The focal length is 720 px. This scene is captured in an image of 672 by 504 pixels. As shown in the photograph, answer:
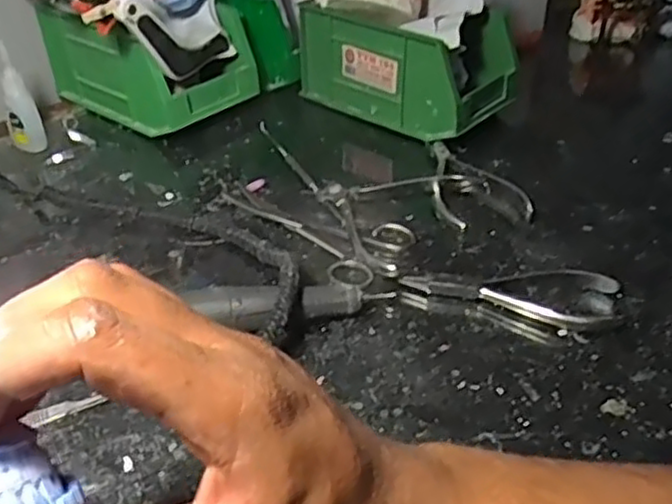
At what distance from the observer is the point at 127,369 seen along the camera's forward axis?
17.0 cm

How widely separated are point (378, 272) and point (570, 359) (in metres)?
0.12

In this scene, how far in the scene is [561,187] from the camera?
53.0cm

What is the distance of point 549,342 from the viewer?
397mm

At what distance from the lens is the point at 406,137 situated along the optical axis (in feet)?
1.97

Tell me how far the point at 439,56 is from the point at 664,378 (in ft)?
0.95

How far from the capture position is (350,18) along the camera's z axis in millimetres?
590

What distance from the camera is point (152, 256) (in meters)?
0.46

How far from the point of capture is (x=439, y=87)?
55.9 centimetres

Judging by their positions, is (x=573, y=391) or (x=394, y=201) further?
(x=394, y=201)

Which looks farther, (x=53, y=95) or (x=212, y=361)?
(x=53, y=95)

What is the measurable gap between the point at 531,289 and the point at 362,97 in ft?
0.85

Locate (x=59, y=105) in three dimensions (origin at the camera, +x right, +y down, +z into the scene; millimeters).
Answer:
(-251, -133, 649)

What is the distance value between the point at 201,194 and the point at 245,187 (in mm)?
33

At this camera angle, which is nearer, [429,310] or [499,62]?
[429,310]

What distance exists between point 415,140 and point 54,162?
289 millimetres

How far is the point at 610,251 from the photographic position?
1.539ft

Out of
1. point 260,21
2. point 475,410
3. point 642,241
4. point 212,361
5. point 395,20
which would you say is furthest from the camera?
point 260,21

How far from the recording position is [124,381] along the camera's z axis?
170 millimetres

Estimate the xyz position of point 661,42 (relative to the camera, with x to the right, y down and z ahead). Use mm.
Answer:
(366, -236, 803)

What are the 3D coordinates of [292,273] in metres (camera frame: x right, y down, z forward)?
(-0.024, 0.012, 0.396)

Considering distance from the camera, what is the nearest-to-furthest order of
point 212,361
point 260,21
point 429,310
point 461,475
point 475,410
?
point 212,361, point 461,475, point 475,410, point 429,310, point 260,21

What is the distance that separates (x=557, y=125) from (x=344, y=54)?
364 millimetres
